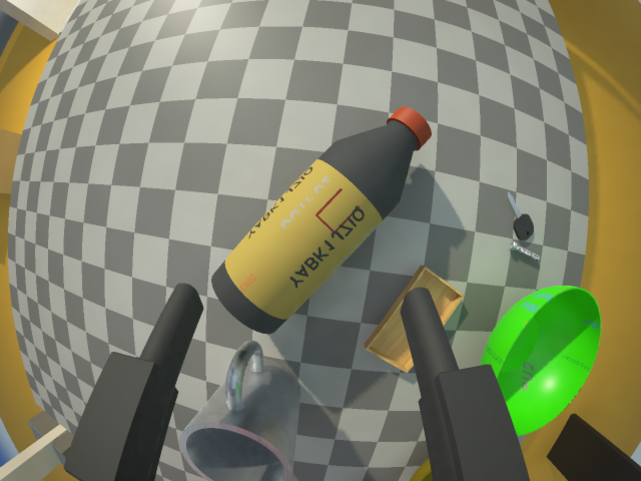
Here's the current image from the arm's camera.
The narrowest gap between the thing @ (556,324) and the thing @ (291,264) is 0.118 m.
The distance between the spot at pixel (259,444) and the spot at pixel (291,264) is 0.155 m.
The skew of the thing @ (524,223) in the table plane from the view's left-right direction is 57 deg.
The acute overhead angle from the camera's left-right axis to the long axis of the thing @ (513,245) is 20 deg.
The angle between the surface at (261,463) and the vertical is 3 deg.
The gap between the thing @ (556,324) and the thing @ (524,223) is 0.048 m.
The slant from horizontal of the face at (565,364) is 64 deg.
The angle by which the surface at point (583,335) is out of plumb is 15 deg.
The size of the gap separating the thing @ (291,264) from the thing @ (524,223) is 0.094 m.
